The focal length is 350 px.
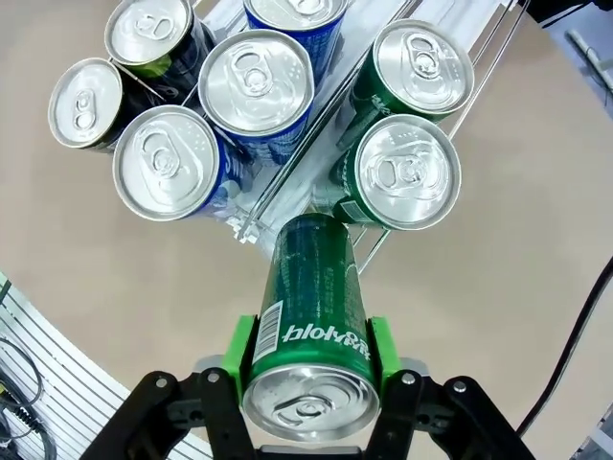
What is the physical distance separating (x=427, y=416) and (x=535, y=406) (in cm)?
37.9

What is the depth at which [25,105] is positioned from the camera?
260 mm

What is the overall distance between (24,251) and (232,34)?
0.305 meters

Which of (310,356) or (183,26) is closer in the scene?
(310,356)

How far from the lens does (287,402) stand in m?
0.111

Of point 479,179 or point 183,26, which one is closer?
point 183,26

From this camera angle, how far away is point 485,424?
0.256ft

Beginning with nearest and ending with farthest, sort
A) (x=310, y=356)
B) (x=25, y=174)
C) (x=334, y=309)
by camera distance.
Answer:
1. (x=310, y=356)
2. (x=334, y=309)
3. (x=25, y=174)

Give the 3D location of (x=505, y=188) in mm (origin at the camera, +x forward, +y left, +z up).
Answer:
(293, -193, 48)

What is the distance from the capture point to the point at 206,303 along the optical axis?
0.295 meters

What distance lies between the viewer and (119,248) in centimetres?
28.5

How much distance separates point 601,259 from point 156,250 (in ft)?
1.630

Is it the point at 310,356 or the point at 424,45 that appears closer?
the point at 310,356

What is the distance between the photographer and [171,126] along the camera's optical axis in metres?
0.138

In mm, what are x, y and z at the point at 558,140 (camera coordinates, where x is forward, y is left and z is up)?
(290, -273, 105)

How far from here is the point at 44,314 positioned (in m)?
0.287

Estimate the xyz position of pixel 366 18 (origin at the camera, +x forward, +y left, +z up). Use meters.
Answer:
(0.265, -0.055, 0.198)

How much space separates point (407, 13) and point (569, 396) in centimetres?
50.5

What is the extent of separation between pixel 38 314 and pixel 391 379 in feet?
1.837

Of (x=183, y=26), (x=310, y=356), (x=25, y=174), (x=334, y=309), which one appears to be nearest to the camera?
(x=310, y=356)

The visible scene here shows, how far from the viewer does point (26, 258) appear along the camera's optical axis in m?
0.280

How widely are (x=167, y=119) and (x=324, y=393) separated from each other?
5.03 inches

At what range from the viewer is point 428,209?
0.491 ft
